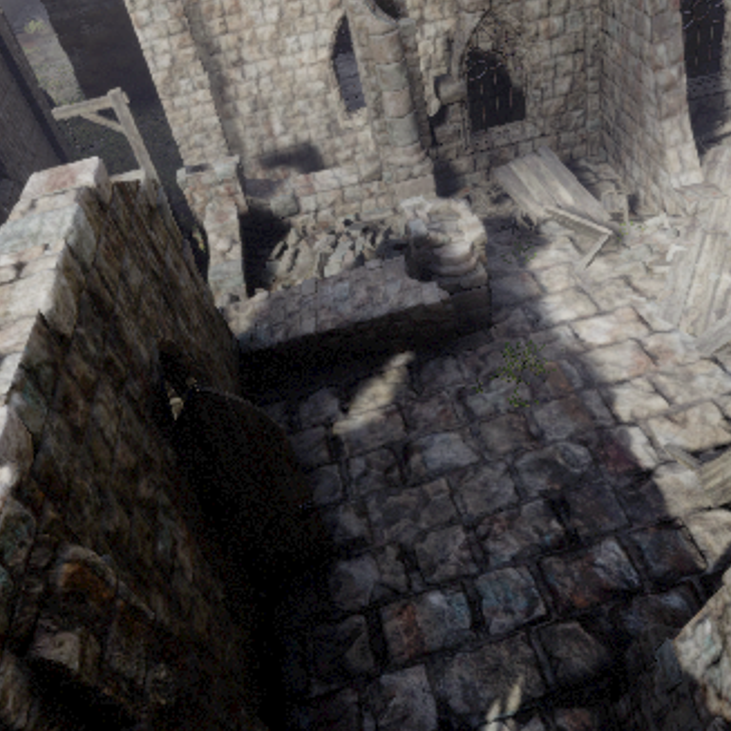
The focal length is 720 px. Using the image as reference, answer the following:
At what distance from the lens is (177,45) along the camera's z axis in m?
18.4

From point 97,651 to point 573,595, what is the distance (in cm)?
674

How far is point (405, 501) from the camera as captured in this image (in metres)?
11.2

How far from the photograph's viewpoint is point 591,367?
12416mm

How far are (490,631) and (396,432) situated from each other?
13.1 ft

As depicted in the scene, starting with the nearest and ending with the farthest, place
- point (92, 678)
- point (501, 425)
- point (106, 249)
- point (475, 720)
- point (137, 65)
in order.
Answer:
point (92, 678) < point (106, 249) < point (475, 720) < point (501, 425) < point (137, 65)

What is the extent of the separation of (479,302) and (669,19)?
6931 mm

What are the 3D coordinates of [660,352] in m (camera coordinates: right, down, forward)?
(5.34, -0.25, 12.34)

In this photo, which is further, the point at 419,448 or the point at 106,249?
the point at 419,448

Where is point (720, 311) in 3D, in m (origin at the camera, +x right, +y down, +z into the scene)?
(6.53, -0.99, 12.41)

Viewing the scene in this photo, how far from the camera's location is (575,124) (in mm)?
17649

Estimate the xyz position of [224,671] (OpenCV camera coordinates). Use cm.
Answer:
(-143, 321, 784)

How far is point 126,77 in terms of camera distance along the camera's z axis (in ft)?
104

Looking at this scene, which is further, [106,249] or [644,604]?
[644,604]

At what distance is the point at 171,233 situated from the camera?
1070 cm

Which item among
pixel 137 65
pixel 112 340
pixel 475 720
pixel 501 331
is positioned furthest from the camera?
pixel 137 65

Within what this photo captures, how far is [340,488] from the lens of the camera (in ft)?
38.4

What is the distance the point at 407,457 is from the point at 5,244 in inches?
273

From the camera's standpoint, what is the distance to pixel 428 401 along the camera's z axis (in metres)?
12.7

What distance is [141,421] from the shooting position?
7.37m

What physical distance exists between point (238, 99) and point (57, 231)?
14.4 m

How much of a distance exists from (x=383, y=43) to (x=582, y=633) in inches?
488

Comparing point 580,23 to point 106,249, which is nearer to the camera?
point 106,249
